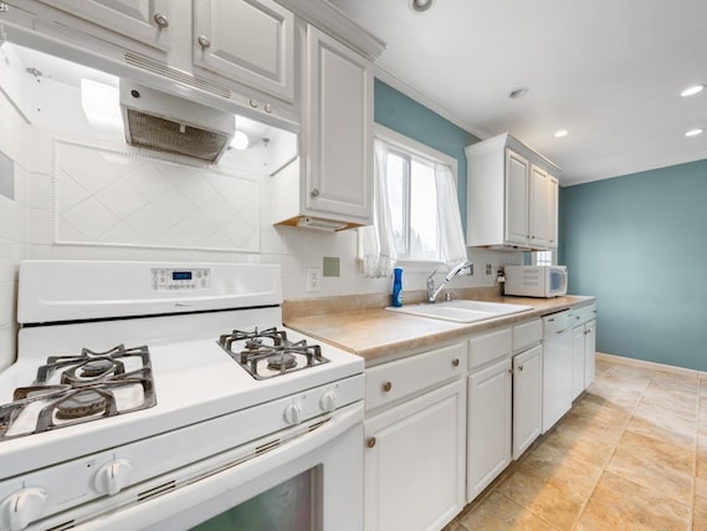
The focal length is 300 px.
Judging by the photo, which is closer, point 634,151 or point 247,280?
point 247,280

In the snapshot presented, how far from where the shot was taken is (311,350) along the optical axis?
93 centimetres

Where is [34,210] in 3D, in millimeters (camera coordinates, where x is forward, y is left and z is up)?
(962, 992, 170)

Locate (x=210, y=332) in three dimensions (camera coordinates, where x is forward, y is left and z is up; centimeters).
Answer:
(116, 54, -25)

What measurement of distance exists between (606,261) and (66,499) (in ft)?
16.4

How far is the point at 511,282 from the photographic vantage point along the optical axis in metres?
2.78

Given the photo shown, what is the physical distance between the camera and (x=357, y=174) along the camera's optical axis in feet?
4.47

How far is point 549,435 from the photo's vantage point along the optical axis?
208 cm

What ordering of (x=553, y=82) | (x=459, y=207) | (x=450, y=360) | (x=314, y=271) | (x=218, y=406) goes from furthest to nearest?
(x=459, y=207)
(x=553, y=82)
(x=314, y=271)
(x=450, y=360)
(x=218, y=406)

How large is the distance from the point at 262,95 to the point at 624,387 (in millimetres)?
3955

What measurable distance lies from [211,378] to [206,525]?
0.29m

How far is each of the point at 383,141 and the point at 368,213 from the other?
2.28 feet

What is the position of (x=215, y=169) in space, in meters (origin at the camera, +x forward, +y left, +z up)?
(1.26, 0.57, 0.40)

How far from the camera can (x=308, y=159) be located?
3.96ft

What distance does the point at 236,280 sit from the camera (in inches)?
49.0

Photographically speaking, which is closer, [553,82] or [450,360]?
[450,360]

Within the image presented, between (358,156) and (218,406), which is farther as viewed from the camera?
(358,156)

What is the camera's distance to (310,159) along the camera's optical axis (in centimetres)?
121

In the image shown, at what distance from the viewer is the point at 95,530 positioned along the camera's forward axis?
485 mm

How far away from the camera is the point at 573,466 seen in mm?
1760

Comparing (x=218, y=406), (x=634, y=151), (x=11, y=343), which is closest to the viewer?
(x=218, y=406)

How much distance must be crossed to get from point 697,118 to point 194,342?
388cm

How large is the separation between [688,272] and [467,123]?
308 centimetres
